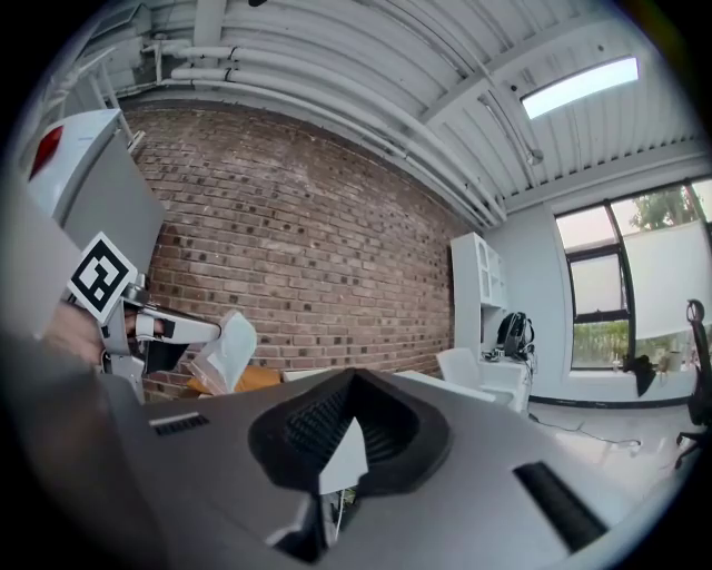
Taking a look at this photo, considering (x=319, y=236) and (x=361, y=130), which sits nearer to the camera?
(x=319, y=236)

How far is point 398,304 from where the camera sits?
45.58 inches

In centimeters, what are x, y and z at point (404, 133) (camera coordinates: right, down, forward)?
(39.1, -130.4, 110.4)

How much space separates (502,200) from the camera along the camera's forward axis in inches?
75.94

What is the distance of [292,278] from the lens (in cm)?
81.8

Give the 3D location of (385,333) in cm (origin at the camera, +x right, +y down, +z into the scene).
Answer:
(17.8, 31.3, 107.4)

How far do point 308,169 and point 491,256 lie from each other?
1.942 meters

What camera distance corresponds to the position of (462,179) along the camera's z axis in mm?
1511

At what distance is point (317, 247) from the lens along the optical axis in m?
0.906

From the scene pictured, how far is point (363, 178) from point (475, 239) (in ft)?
3.705

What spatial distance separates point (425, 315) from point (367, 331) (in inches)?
22.32

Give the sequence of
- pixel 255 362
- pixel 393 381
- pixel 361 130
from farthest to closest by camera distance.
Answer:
pixel 361 130 > pixel 255 362 > pixel 393 381

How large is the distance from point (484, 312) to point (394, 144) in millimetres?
2056

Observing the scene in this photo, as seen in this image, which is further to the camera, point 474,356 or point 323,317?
point 474,356

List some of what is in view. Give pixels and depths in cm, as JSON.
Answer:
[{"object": "packet", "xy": [228, 352], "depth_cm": 18.5}]

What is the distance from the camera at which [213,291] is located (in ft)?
2.038

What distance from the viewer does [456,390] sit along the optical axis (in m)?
0.715

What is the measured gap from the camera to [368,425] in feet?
0.284
